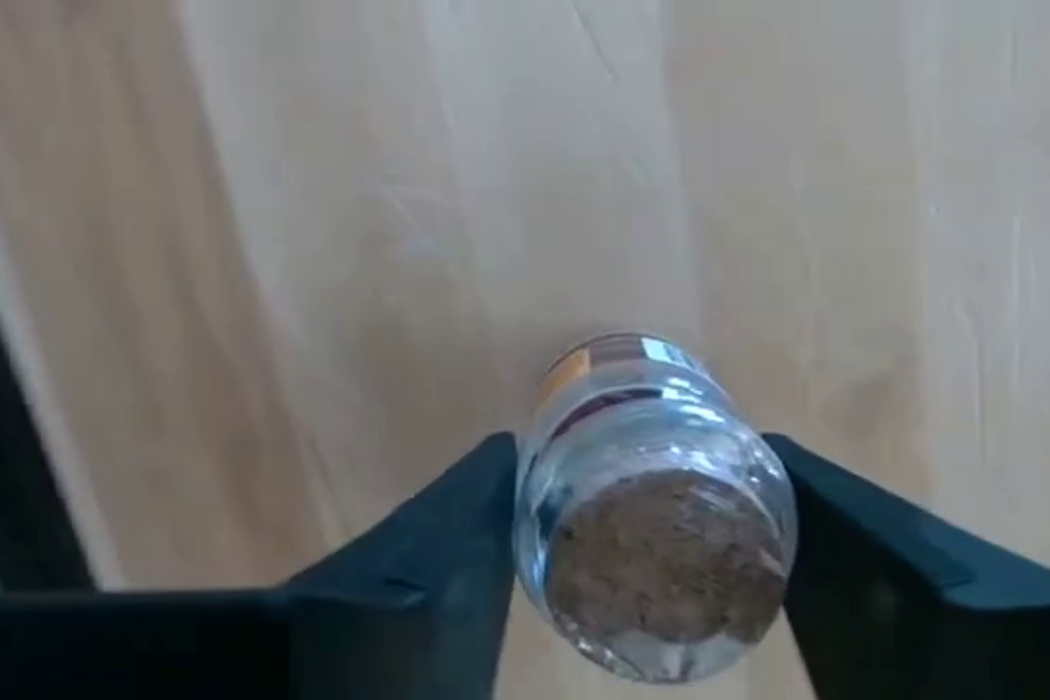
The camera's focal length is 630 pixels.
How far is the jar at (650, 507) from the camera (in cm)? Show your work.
Physical span ≈ 3.7 cm
Edge pixels: (533, 603), (749, 428)
Span in pixels = √((749 − 533)² + (603 − 428)²) = 278 px
Distance from the camera = focal length × physical span ÷ span in pixels = 630 × 3.7 ÷ 278 = 8.4 cm
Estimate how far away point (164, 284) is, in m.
0.123
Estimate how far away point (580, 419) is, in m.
0.092
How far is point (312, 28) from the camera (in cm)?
11.4
